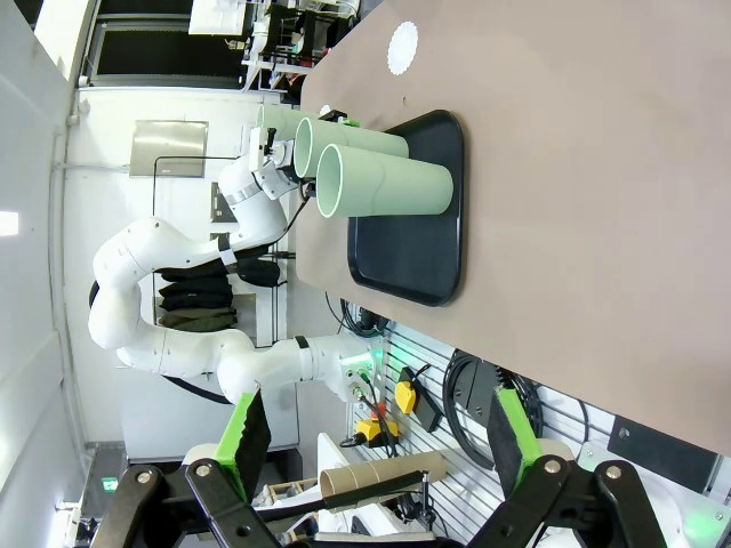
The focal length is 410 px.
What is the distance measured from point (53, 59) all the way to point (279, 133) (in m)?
4.119

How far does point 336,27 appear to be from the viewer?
2.822 m

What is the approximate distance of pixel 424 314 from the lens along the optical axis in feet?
1.928

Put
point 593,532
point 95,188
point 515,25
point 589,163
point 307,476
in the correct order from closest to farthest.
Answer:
1. point 593,532
2. point 589,163
3. point 515,25
4. point 95,188
5. point 307,476

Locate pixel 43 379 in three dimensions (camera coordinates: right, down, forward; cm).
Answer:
(-293.5, 85.0, 288.0)

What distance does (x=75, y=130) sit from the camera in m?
3.412

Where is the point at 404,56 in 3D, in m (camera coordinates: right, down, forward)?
(0.062, -0.374, 0.601)

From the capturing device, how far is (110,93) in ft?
11.450

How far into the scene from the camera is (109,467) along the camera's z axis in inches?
135.20

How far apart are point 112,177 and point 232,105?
1499mm

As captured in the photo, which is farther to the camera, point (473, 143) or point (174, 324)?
point (174, 324)

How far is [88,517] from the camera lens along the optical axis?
261.4cm

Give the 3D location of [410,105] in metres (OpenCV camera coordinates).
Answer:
(0.068, -0.280, 0.598)

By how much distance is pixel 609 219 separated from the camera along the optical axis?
31.4 cm

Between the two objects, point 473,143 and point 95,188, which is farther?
point 95,188

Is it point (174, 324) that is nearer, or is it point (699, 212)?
point (699, 212)

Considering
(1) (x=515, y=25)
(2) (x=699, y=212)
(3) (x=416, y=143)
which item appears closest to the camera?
(2) (x=699, y=212)

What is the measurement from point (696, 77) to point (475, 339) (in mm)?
374

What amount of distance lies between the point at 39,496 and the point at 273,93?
14.822 feet

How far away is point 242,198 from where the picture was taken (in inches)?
28.72

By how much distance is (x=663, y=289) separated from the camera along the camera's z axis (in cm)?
26.9

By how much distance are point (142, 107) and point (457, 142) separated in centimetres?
438.2

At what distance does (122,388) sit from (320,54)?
146.58 inches
